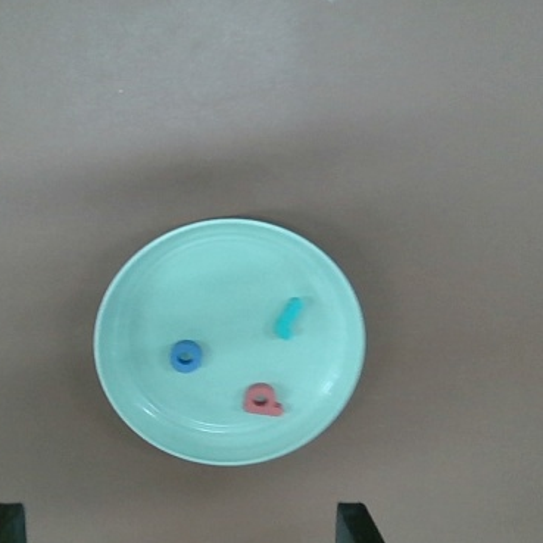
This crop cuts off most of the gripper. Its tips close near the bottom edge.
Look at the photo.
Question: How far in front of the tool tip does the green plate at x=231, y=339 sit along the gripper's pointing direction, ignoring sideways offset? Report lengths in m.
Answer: Approximately 0.279m

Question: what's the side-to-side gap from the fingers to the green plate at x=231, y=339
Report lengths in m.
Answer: Right: 0.020m

